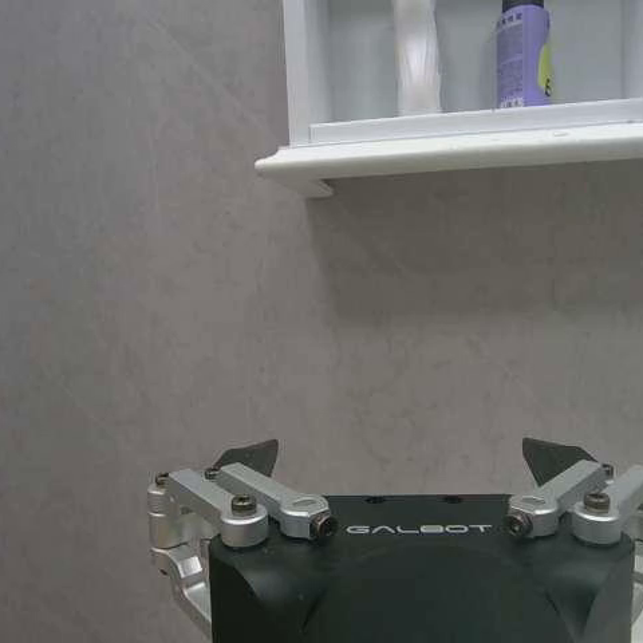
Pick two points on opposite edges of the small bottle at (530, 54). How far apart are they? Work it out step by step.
Physical span ≈ 4.2 cm
Opposite edges: (497, 54), (549, 54)
Span in pixels = 549 − 497 = 52 px
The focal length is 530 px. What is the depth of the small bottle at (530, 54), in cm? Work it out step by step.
Distance from the camera = focal length × physical span / span in pixels = 530 × 4.2 / 52 = 42.8 cm
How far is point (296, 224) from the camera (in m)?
0.532
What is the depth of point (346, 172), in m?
0.402
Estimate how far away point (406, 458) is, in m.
0.536
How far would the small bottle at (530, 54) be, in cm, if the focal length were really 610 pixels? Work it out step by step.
Distance from the camera = focal length × physical span / span in pixels = 610 × 4.2 / 52 = 49.3 cm
